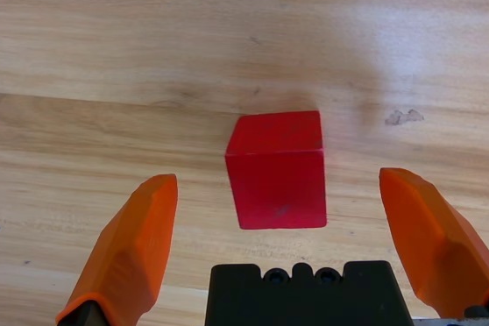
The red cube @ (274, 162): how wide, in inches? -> 1.5 in
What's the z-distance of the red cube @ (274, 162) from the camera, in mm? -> 137 mm
